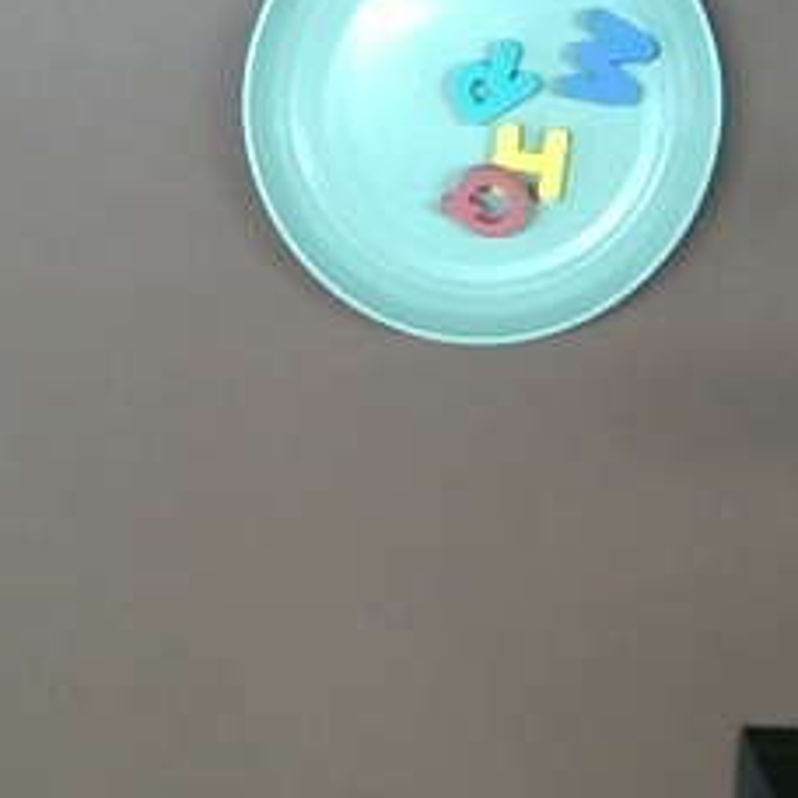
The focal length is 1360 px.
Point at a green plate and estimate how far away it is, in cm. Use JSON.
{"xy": [362, 113], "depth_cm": 58.8}
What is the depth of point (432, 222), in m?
0.59
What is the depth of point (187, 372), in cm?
62.1
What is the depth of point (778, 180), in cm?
58.4
